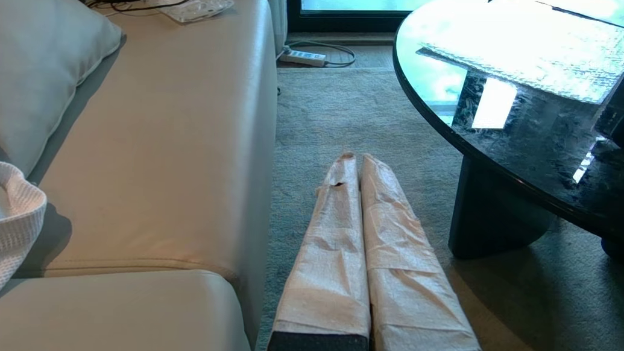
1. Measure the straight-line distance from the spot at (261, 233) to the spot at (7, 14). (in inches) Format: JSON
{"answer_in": 16.3}
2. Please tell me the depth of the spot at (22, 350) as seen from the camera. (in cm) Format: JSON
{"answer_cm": 31.4}
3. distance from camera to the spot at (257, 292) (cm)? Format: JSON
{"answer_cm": 49.2}
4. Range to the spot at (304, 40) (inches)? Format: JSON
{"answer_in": 69.7}
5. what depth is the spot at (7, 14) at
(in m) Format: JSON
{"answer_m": 0.488}
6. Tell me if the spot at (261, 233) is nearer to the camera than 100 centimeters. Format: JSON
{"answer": true}
